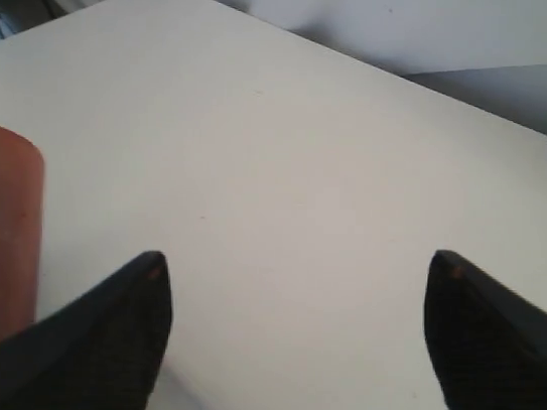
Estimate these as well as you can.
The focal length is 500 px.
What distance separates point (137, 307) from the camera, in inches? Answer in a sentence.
Point (137, 307) has a depth from the camera of 4 in.
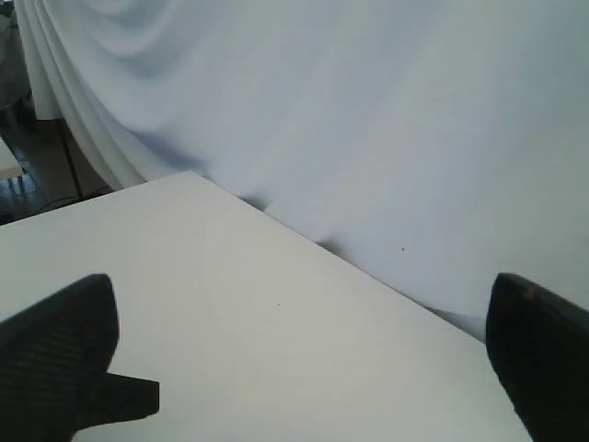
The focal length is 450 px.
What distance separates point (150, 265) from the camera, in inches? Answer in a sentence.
Point (150, 265) has a depth from the camera of 26 in.
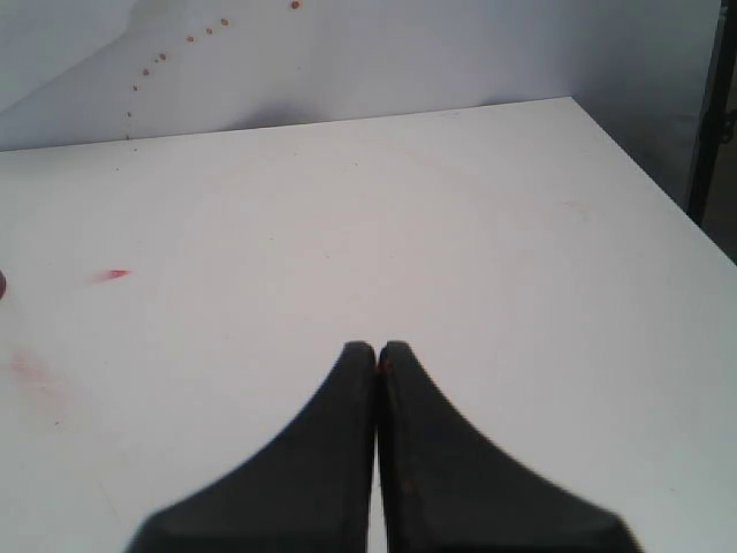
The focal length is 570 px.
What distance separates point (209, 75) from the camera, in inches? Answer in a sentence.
Point (209, 75) has a depth from the camera of 27 in.
